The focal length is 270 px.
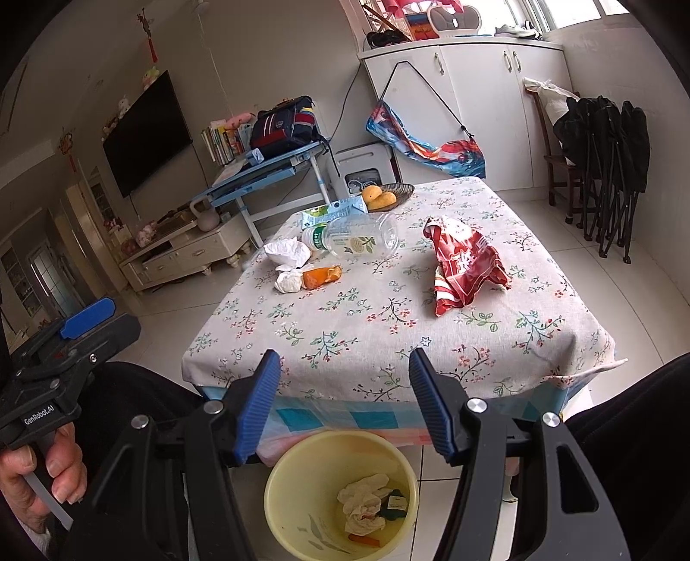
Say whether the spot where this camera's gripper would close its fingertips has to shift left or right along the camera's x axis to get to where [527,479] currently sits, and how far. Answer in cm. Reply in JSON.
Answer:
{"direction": "right", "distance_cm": 5.3}

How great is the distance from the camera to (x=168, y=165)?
1698 mm

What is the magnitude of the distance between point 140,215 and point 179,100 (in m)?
1.305

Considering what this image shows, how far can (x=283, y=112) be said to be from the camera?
1101mm

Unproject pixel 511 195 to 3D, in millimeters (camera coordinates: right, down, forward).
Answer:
(978, -552, 1264)

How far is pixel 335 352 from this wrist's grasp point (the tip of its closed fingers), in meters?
0.126

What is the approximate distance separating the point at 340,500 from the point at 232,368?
405 millimetres

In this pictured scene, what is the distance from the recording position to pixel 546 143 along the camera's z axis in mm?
982

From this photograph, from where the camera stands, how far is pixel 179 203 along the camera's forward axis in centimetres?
191.7

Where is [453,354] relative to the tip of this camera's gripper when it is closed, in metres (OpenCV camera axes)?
(0.092, 0.019, 0.080)

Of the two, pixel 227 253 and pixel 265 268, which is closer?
pixel 265 268

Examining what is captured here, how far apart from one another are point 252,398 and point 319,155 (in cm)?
142.3

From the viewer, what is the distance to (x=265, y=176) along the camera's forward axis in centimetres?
123.3

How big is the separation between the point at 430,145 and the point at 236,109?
130.6cm

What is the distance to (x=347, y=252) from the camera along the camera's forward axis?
15.48 inches

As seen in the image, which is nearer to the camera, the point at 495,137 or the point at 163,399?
the point at 163,399

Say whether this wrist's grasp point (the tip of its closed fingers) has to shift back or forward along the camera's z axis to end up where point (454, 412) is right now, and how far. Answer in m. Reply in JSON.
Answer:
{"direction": "back", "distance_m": 0.057}

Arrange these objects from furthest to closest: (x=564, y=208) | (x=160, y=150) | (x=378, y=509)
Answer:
(x=160, y=150) > (x=564, y=208) > (x=378, y=509)

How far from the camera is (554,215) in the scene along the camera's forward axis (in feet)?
3.463

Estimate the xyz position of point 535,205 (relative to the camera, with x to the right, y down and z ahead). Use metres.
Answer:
(1.103, -0.486, 1.187)

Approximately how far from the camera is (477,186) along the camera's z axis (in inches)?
19.14

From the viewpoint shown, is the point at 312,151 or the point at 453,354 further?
the point at 312,151

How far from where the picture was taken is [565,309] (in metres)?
0.182

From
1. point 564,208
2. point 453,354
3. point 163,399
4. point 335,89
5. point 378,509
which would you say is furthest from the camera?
point 335,89

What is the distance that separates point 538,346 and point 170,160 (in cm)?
248.2

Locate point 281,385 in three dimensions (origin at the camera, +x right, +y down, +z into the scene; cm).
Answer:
(-7.0, 10.6, 27.6)

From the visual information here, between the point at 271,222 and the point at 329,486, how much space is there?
1.800m
